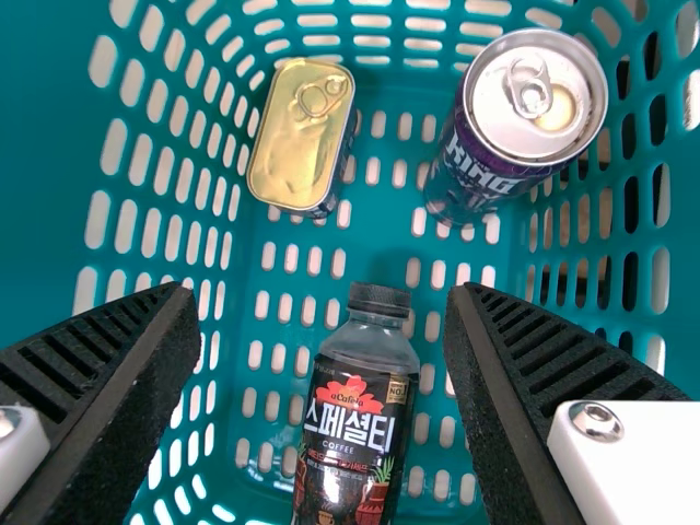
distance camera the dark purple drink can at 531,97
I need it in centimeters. 17 cm
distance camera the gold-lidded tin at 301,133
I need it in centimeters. 28 cm
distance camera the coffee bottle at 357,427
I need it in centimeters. 24 cm
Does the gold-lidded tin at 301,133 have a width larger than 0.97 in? yep
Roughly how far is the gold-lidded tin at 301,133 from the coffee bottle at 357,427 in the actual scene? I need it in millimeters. 185 mm
